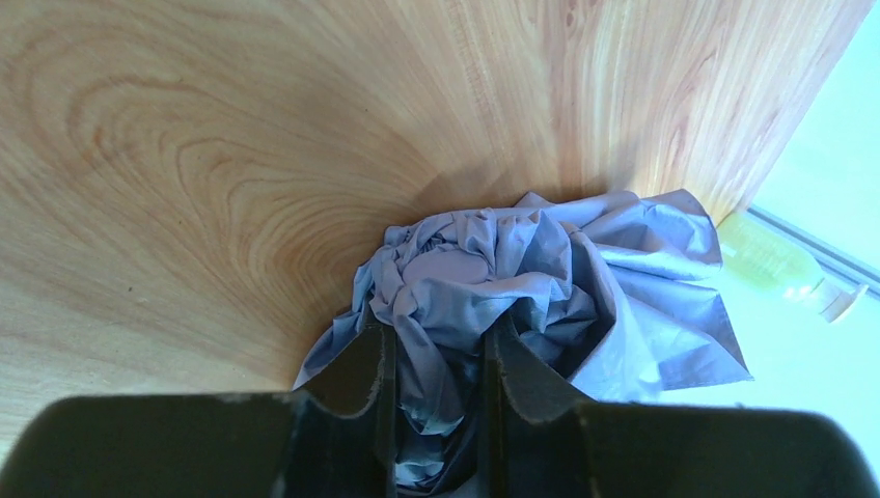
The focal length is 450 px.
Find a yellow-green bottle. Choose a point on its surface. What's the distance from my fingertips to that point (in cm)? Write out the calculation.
Where the fingertips would meet: at (443, 305), depth ≈ 14.9 cm
Yellow-green bottle: at (774, 265), depth ≈ 60.8 cm
Forward = object depth − fingertip depth = 60.8 − 14.9 = 45.9 cm
Right of the fingertips ≈ 44.8 cm
Down from the fingertips ≈ -0.1 cm
Straight-line distance = √(forward² + right² + down²) = √(45.9² + 44.8² + (-0.1)²) = 64.1 cm
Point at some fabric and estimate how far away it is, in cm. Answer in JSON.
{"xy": [594, 264], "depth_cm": 15.3}
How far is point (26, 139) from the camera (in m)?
0.065
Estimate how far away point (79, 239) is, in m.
0.078
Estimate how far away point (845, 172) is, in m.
0.638
